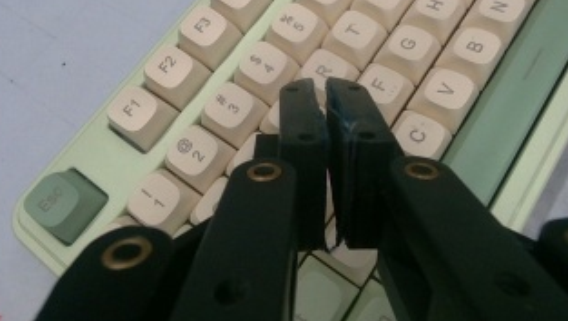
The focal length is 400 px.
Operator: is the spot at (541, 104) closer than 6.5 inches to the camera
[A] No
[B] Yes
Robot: [B] Yes
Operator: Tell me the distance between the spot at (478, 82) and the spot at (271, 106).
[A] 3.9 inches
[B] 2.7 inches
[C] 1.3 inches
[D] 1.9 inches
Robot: [B] 2.7 inches
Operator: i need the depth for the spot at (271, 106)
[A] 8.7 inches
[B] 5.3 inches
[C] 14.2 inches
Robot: [B] 5.3 inches
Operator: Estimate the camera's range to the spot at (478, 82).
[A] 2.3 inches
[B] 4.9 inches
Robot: [B] 4.9 inches
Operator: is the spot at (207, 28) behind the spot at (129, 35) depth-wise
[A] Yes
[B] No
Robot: [B] No
